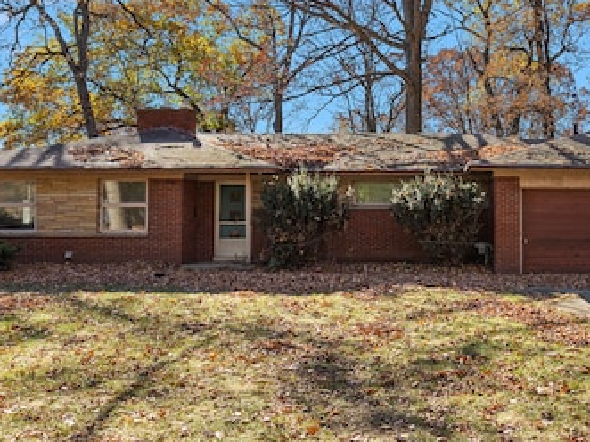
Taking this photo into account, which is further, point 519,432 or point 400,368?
point 400,368

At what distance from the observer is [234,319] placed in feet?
29.9

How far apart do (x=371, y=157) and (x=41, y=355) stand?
36.5 ft

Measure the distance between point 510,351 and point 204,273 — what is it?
28.6 feet

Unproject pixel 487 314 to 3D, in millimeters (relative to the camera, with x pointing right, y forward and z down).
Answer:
(2666, 9334, 1304)

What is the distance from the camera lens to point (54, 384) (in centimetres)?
657

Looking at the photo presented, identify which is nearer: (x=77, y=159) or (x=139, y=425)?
(x=139, y=425)

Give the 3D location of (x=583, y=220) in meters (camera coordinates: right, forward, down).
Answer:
(6.39, 14.54, 0.00)

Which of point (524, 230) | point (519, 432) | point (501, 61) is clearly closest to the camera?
point (519, 432)

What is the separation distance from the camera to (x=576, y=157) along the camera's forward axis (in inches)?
569

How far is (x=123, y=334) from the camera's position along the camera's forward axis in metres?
8.40

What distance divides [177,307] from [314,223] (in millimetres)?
5621

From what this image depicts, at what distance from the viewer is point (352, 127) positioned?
116 ft

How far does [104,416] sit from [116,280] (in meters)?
8.03

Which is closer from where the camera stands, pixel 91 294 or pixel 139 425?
pixel 139 425

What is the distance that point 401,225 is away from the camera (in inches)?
614

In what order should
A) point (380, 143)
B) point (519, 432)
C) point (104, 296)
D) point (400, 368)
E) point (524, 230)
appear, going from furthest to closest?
point (380, 143) > point (524, 230) > point (104, 296) > point (400, 368) > point (519, 432)

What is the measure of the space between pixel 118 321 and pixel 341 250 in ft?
27.9

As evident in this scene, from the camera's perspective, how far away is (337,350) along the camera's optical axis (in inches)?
296

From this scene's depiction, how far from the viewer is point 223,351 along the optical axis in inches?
295

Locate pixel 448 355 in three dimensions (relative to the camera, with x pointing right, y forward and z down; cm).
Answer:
(162, 719, 142)

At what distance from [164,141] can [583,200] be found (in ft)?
35.6

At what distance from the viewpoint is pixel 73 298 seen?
10.9m
